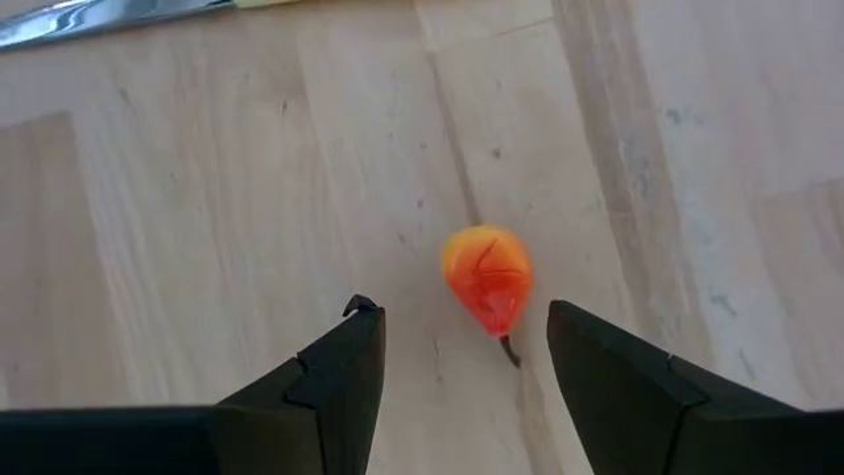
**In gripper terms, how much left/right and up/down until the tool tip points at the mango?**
0.009 m to the right; 0.003 m up

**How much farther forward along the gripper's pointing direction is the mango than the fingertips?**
0.017 m

